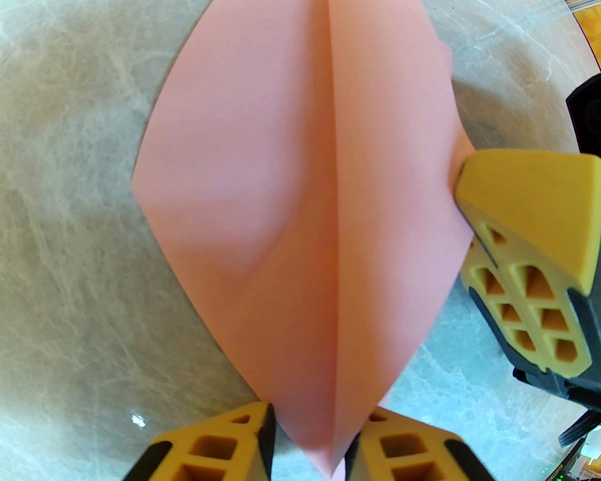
fingertip-to-pink paper seen at <290, 212> displacement ... Right: 0.004 m, up: 0.053 m, forward: 0.021 m.
